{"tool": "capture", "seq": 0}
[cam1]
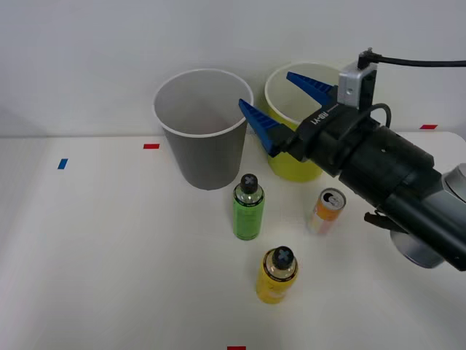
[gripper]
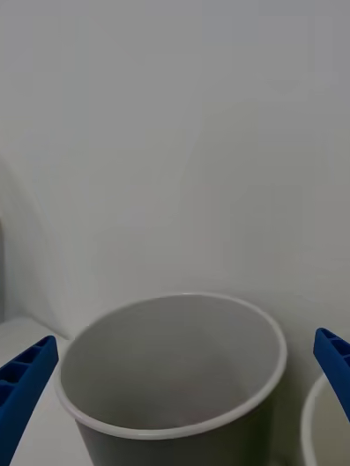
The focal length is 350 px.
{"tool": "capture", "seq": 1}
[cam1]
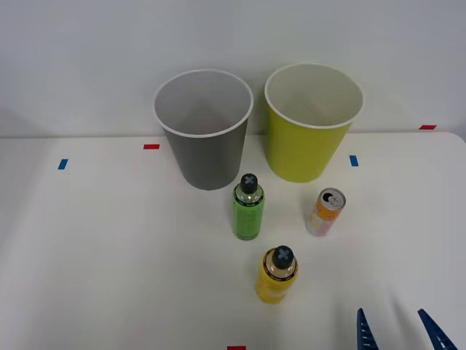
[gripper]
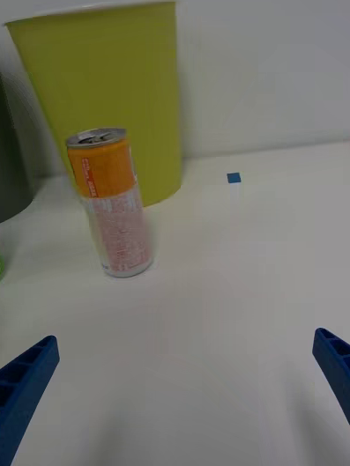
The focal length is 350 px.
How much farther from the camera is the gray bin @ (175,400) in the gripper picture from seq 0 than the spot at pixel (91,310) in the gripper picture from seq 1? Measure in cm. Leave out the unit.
11.3

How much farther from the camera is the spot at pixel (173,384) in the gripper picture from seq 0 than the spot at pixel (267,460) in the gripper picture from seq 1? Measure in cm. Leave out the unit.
23.4

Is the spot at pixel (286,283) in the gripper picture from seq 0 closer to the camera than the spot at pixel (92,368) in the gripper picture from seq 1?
no

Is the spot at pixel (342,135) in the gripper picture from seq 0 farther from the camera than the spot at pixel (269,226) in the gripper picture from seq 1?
no

